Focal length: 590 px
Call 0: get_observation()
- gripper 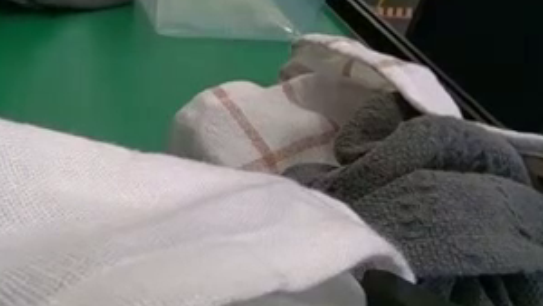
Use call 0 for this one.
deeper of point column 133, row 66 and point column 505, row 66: Point column 505, row 66
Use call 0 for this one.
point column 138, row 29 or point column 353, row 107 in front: Point column 353, row 107
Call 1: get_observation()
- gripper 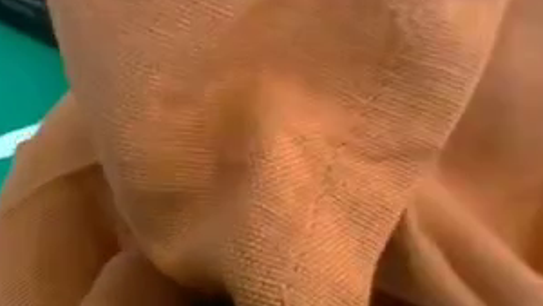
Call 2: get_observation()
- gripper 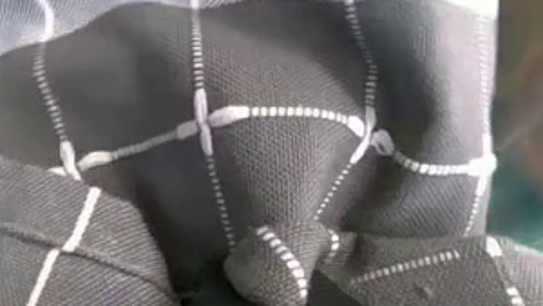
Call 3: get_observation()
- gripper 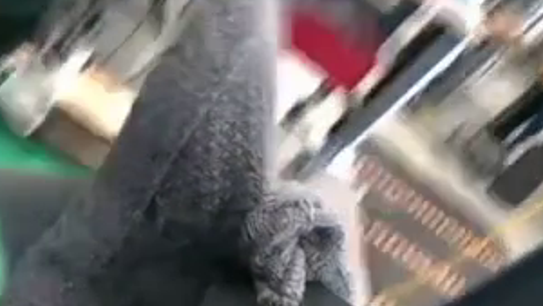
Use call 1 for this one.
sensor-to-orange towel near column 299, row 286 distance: 7.7 centimetres
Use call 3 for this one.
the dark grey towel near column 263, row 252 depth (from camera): 9.9 centimetres
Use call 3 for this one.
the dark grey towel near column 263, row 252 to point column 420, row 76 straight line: 259.9 centimetres
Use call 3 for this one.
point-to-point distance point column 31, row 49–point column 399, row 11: 239.9 centimetres
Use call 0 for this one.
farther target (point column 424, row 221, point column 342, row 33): Point column 342, row 33
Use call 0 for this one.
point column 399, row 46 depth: 52.0 centimetres
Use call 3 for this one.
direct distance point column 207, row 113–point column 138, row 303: 3.9 centimetres
